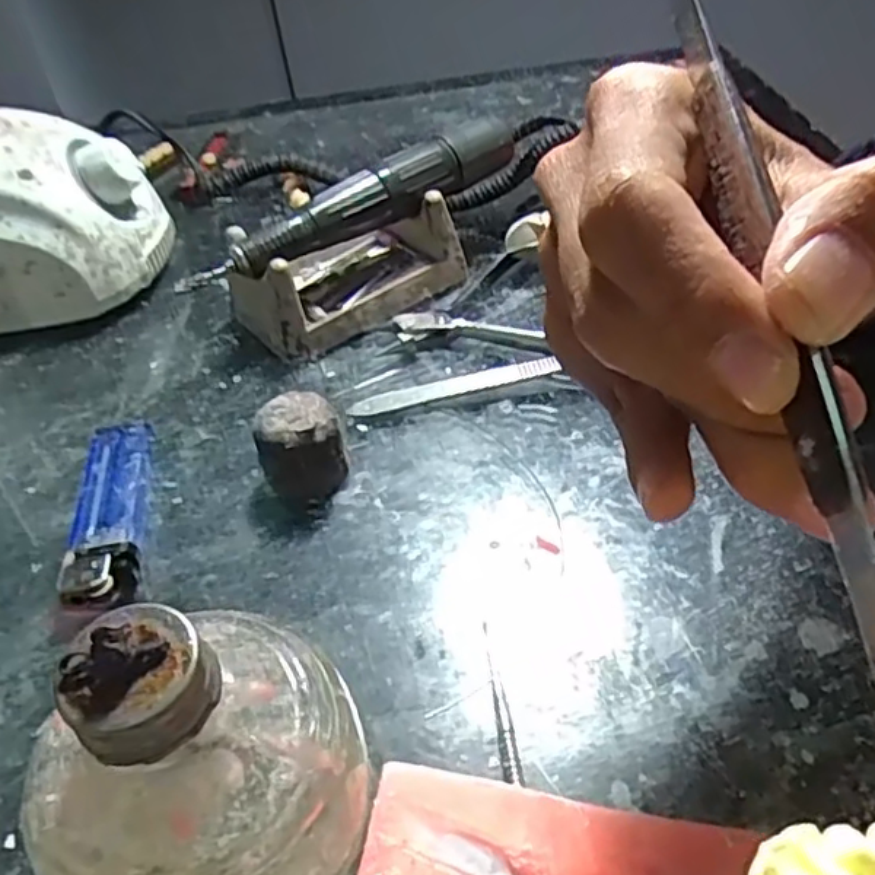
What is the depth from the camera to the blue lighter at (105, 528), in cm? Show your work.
Opposite edges: (118, 425), (94, 611)
Real span across the view ≈ 6.7 cm
Span in pixels = √((118 − 94)² + (611 − 425)²) = 188 px
Focal length ≈ 820 px
Depth = focal length × real span ÷ span in pixels = 820 × 6.7 ÷ 188 = 29.2 cm
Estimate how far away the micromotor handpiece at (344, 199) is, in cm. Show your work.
Opposite edges: (178, 291), (510, 127)
Real span across the view ≈ 16.5 cm
Span in pixels = √((510 − 178)² + (291 − 127)²) = 370 px
Depth = focal length × real span ÷ span in pixels = 820 × 16.5 ÷ 370 = 36.6 cm
